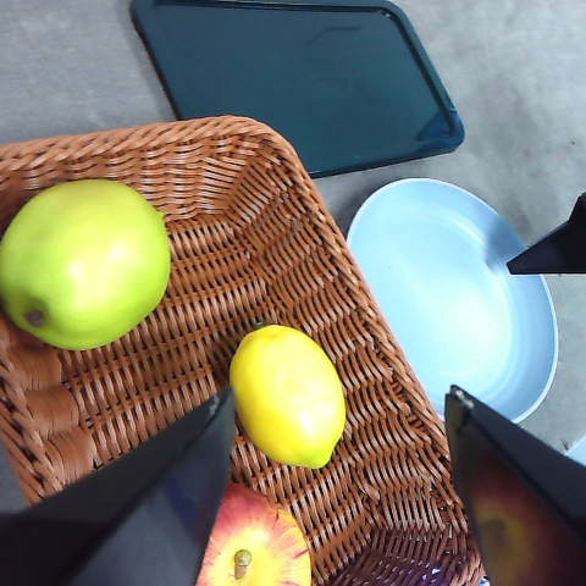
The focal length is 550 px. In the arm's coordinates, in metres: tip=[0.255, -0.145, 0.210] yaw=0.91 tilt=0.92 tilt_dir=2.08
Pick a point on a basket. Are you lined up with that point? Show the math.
Basket: pixel (344, 305)
Spot straight below the gripper: (172, 500)
Error right in the picture ~ 0.079 m
Error up in the picture ~ 0.108 m
Picture right, in the arm's axes = (cos(yaw), sin(yaw)) = (cos(0.91), sin(0.91)) = (0.614, 0.790)
Picture up, in the arm's axes = (-sin(yaw), cos(yaw)) = (-0.790, 0.614)
Move = error right * picture right + error up * picture up = 0.079 * (0.614, 0.790) + 0.108 * (-0.790, 0.614) = (-0.037, 0.129) m
New position = tip + move = (0.255, -0.145) + (-0.037, 0.129) = (0.218, -0.016) m
Distance to move = sqrt((-0.037)**2 + 0.129**2) = 0.134 m
Lined up (within 0.02 m)? 0.134 >= 0.02, so no
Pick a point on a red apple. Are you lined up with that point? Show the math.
Red apple: pixel (252, 537)
Spot straight below the gripper: (172, 500)
Error right in the picture ~ 0.023 m
Error up in the picture ~ -0.021 m
Picture right, in the arm's axes = (cos(yaw), sin(yaw)) = (cos(0.91), sin(0.91)) = (0.614, 0.790)
Picture up, in the arm's axes = (-sin(yaw), cos(yaw)) = (-0.790, 0.614)
Move = error right * picture right + error up * picture up = 0.023 * (0.614, 0.790) + (-0.021) * (-0.790, 0.614) = (0.031, 0.005) m
New position = tip + move = (0.255, -0.145) + (0.031, 0.005) = (0.286, -0.140) m
Distance to move = sqrt(0.031**2 + 0.005**2) = 0.031 m
Lined up (within 0.02 m)? 0.031 >= 0.02, so no
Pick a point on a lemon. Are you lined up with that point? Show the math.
Lemon: pixel (289, 394)
Spot straight below the gripper: (172, 500)
Error right in the picture ~ 0.040 m
Error up in the picture ~ 0.044 m
Picture right, in the arm's axes = (cos(yaw), sin(yaw)) = (cos(0.91), sin(0.91)) = (0.614, 0.790)
Picture up, in the arm's axes = (-sin(yaw), cos(yaw)) = (-0.790, 0.614)
Move = error right * picture right + error up * picture up = 0.040 * (0.614, 0.790) + 0.044 * (-0.790, 0.614) = (-0.010, 0.059) m
New position = tip + move = (0.255, -0.145) + (-0.010, 0.059) = (0.245, -0.086) m
Distance to move = sqrt((-0.010)**2 + 0.059**2) = 0.060 m
Lined up (within 0.02 m)? 0.060 >= 0.02, so no
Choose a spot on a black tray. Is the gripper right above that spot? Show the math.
Black tray: pixel (297, 81)
Spot straight below the gripper: (172, 500)
Error right in the picture ~ 0.058 m
Error up in the picture ~ 0.323 m
Picture right, in the arm's axes = (cos(yaw), sin(yaw)) = (cos(0.91), sin(0.91)) = (0.614, 0.790)
Picture up, in the arm's axes = (-sin(yaw), cos(yaw)) = (-0.790, 0.614)
Move = error right * picture right + error up * picture up = 0.058 * (0.614, 0.790) + 0.323 * (-0.790, 0.614) = (-0.220, 0.244) m
New position = tip + move = (0.255, -0.145) + (-0.220, 0.244) = (0.035, 0.099) m
Distance to move = sqrt((-0.220)**2 + 0.244**2) = 0.329 m
Lined up (within 0.02 m)? 0.329 >= 0.02, so no
